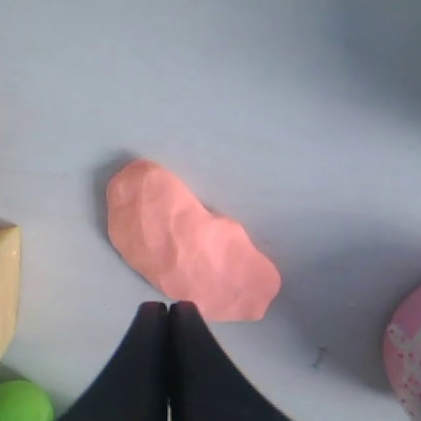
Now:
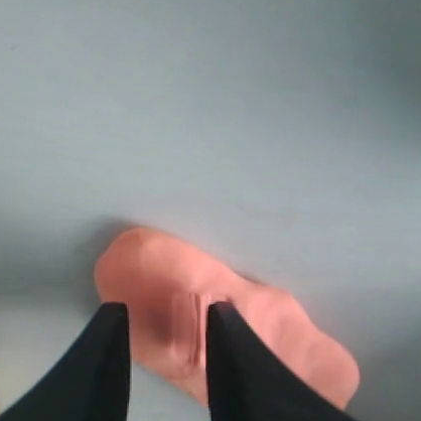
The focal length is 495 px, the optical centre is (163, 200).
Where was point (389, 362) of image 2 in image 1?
[306, 271]
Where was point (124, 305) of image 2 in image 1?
on the gripper
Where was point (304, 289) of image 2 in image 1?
[257, 208]
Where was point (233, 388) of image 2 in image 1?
on the gripper
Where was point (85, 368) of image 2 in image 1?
on the gripper
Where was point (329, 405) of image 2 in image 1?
on the gripper
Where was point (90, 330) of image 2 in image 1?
on the gripper
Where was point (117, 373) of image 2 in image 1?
on the gripper
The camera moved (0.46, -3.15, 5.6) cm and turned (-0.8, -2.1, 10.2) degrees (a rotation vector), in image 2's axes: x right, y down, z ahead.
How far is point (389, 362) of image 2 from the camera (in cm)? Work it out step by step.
In image 1: (306, 271)
Lens distortion: small
With the camera's turn undone = (306, 271) rotated by (0.8, 2.1, -10.2) degrees = (335, 236)
Parallax in y = 236 - 362 = -126 px
Pixels from centre = 236 - 200 = 36 px
Depth = (focal length * move down - pixels from centre * move ahead) / parallax = (495 * (-3.15) - 36 * 5.6) / (-126) = (-1559.25 - 201.6) / (-126) = -1760.85 / (-126) = 14.0 cm
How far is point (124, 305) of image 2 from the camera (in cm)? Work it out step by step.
In image 1: it moves with the camera, so can't triangulate
Depth by eye: about 11.4 cm
